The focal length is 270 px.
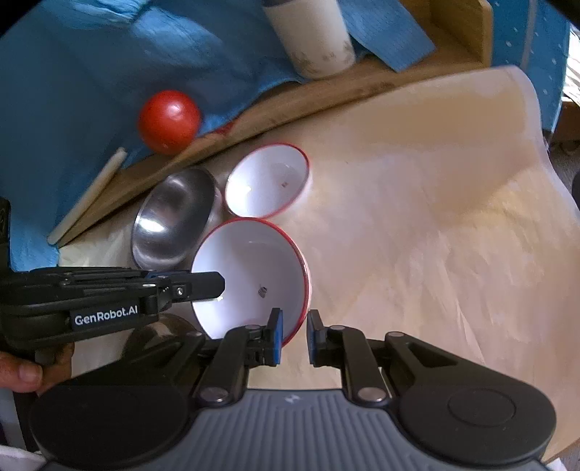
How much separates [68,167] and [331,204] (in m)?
0.396

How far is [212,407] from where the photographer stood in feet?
0.165

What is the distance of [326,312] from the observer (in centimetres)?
19.5

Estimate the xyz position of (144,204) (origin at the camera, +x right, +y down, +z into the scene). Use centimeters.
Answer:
(-17.7, -5.0, 28.3)

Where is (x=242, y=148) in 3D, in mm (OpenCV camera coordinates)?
(-59, -114, 294)

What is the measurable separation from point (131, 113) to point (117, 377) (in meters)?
0.333

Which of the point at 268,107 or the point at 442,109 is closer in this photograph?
the point at 442,109

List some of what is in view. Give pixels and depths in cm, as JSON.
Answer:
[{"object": "pale cylinder", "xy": [312, 36], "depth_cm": 18.0}, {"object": "cream stick", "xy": [87, 196], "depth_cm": 31.4}, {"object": "steel bowl", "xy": [174, 221], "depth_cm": 28.0}, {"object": "red ball-like tomato", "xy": [169, 121], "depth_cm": 22.4}]

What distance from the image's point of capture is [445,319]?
15.6cm

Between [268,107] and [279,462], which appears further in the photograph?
[268,107]

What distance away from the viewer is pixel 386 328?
172 mm

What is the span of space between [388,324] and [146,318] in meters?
0.151

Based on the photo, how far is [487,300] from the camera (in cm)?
14.5

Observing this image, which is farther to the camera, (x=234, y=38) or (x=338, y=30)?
(x=234, y=38)

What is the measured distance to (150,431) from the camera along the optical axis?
0.038 metres

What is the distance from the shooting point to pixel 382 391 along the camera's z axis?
0.055m

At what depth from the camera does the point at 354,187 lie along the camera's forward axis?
0.227 m

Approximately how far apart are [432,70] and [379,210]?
0.137 m
